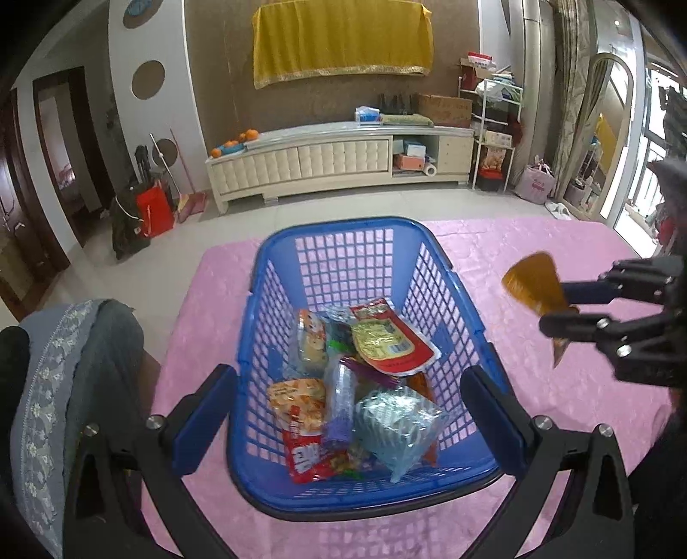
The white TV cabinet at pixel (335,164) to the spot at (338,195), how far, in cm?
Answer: 18.5 centimeters
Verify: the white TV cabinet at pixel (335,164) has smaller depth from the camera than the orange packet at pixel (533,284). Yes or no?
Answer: no
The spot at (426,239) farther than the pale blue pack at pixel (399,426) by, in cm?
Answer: 7.2 centimeters
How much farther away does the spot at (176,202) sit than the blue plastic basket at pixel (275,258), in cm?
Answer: 119.3 centimeters
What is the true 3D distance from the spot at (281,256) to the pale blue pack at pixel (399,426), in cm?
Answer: 19.0 centimeters
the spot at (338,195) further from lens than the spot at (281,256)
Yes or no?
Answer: yes
